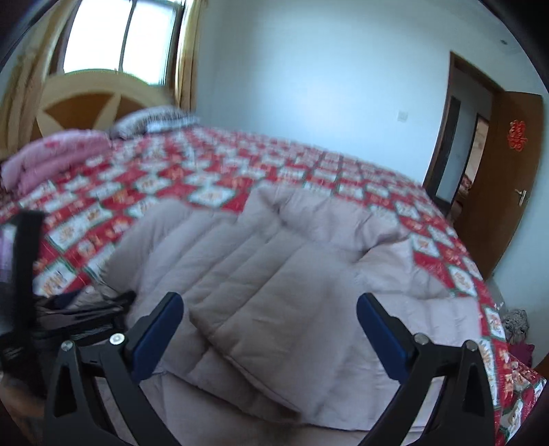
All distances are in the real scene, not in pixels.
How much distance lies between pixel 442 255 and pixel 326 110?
1792 millimetres

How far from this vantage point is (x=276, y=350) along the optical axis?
13.5 cm

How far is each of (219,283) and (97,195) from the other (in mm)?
436

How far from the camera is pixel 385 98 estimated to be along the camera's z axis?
1.421 metres

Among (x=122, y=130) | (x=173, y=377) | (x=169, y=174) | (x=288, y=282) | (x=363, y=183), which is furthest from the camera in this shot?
(x=122, y=130)

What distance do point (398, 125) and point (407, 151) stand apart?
273 millimetres

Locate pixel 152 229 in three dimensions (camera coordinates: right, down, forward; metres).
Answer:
(-0.144, -0.006, 0.235)

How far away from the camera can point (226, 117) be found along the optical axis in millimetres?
1993

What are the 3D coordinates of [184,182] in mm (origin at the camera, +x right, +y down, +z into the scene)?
(-202, -126, 475)

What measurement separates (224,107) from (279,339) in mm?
2340

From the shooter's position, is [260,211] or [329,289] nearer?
[329,289]

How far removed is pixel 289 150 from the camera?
914mm

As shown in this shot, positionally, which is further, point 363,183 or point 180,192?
point 363,183

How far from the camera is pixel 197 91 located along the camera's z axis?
1653 millimetres

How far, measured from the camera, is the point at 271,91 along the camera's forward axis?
172.3 cm

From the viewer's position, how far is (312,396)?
11.3cm

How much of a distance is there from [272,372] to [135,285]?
157 mm

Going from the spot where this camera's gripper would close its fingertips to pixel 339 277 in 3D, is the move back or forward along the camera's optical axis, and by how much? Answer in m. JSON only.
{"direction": "forward", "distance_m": 0.077}

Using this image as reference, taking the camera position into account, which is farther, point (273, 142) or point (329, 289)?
point (273, 142)

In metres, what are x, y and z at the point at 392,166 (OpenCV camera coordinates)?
(1.209, -0.659, 1.722)

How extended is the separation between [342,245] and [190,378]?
0.858ft

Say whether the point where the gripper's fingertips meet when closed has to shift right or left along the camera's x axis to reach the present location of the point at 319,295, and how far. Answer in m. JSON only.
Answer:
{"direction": "right", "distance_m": 0.046}

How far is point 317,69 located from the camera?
58.43 inches

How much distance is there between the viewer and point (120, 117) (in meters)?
1.009

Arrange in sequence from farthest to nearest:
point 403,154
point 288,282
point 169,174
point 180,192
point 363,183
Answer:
point 403,154, point 363,183, point 169,174, point 180,192, point 288,282

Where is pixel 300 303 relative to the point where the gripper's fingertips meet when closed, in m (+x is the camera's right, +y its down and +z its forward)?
(0.027, 0.022, 0.042)

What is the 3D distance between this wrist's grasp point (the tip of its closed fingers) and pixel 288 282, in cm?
6.1
